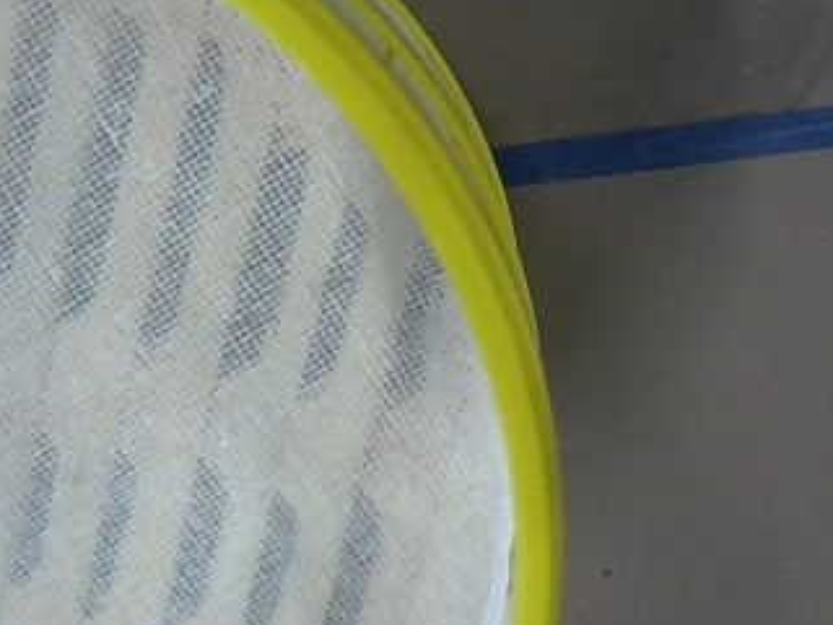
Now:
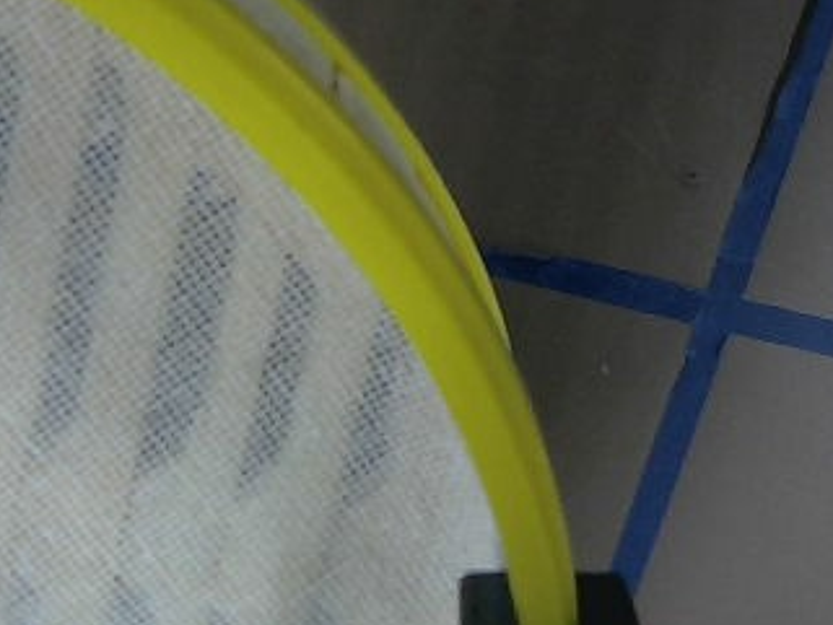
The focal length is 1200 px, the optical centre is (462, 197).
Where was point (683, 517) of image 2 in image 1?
out of view
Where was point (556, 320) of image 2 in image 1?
out of view
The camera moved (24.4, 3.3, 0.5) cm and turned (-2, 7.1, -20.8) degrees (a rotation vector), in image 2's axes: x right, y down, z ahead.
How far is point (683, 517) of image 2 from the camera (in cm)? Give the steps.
Match in image 1: out of view, so can't triangulate
Estimated depth ≈ 33.0 cm
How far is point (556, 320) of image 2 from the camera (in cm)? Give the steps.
Match in image 1: out of view, so can't triangulate
Estimated depth ≈ 31.2 cm
